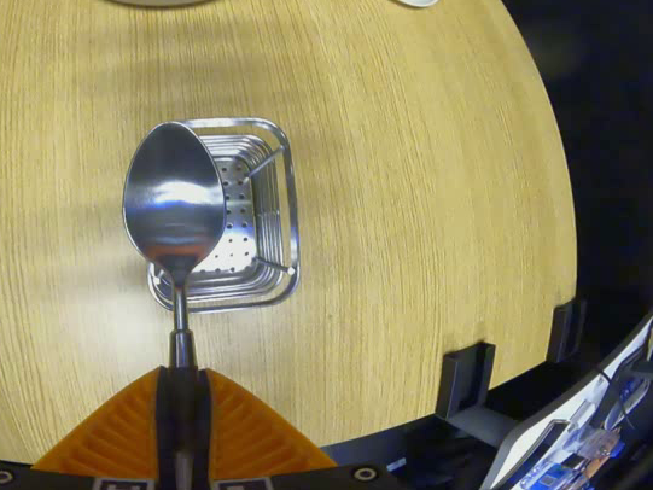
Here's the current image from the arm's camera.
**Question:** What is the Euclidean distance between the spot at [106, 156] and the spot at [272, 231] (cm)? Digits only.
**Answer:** 14.0

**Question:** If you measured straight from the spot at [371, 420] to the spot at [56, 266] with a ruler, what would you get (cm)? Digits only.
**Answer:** 30.3

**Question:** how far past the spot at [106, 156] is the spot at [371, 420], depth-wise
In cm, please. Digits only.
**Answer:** 7.6

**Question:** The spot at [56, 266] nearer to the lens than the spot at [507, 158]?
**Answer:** Yep.

